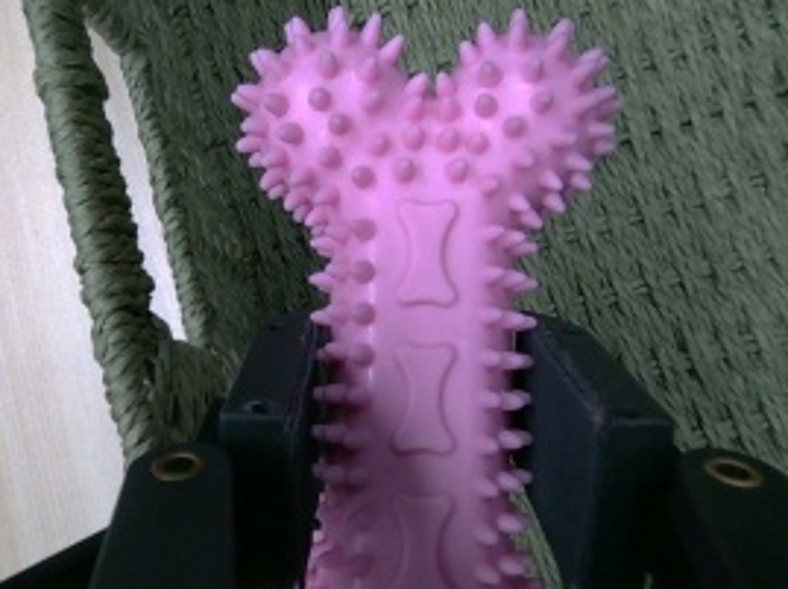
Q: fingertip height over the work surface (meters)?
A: approx. 0.112 metres
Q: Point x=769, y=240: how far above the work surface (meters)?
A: approx. 0.000 metres
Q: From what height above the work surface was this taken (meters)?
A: approx. 0.224 metres
